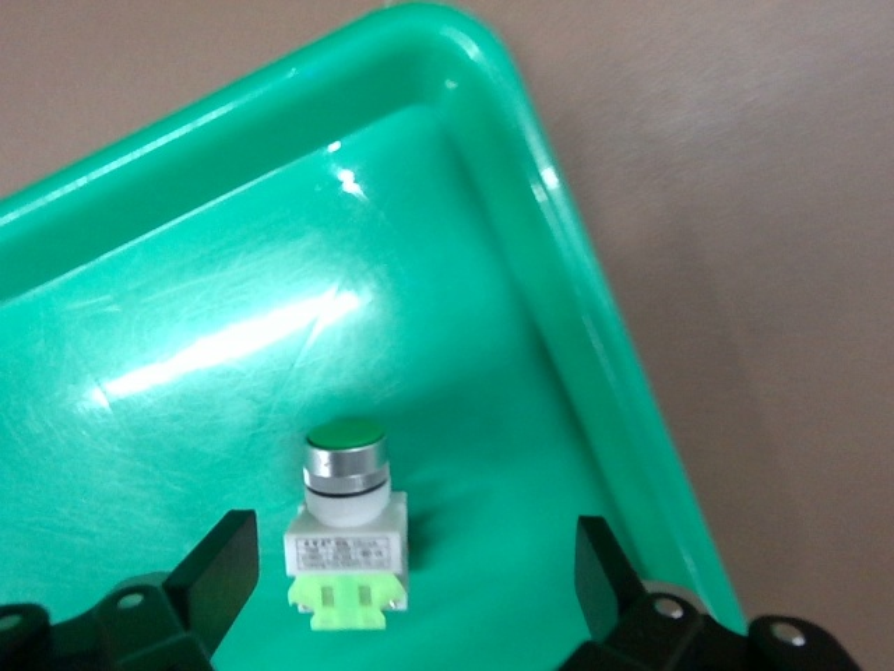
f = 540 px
Q: left or right of the jaws: the green button
Options: right | left
A: left
Q: Must the end effector translate rightward to align with the green tray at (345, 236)?
Options: Yes | No
A: No
Q: By how much should the gripper move forward to bring its tips level with the green tray?
Options: 3 cm | 20 cm | 5 cm | 10 cm
A: 3 cm
